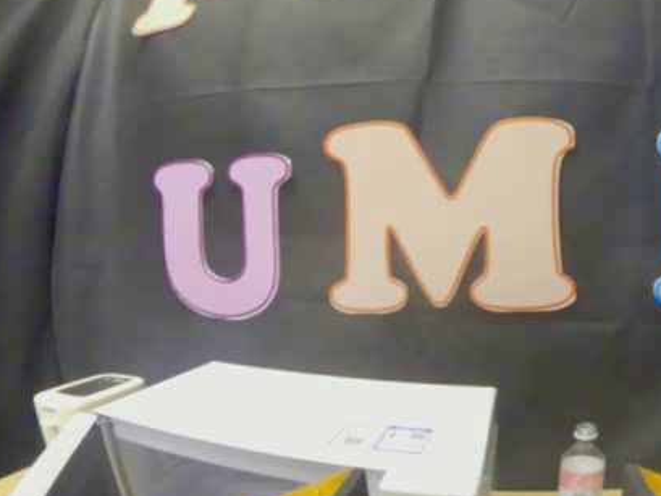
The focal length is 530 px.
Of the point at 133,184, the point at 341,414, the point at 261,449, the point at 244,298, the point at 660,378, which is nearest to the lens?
the point at 261,449

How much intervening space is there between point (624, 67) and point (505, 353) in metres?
0.57

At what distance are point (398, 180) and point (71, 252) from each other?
2.544ft

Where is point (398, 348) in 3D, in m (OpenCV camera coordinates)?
(0.104, 0.181, 0.811)

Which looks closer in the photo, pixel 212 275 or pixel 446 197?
pixel 446 197

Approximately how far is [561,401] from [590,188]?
38.8cm

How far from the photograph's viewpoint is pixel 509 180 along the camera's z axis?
75.9 cm

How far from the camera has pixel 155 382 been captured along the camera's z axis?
995 millimetres

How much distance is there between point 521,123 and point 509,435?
0.57 meters

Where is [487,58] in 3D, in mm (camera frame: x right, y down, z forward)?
(245, -367, 798)

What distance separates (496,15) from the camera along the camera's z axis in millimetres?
797

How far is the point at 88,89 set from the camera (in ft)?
3.74

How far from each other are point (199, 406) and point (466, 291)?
1.450ft

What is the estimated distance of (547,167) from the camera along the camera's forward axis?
0.74 m

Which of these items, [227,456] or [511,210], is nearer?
[227,456]

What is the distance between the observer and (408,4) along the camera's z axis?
0.86 metres

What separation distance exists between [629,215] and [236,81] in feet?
2.54

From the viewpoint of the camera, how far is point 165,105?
103.4 centimetres

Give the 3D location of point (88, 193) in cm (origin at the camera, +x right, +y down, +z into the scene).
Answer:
(-56.5, -13.7, 108.9)

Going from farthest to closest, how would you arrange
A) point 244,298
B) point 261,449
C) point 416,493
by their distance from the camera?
point 244,298, point 261,449, point 416,493

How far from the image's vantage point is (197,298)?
3.123ft

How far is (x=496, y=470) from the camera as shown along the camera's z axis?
2.461 feet

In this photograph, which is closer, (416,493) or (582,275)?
(416,493)
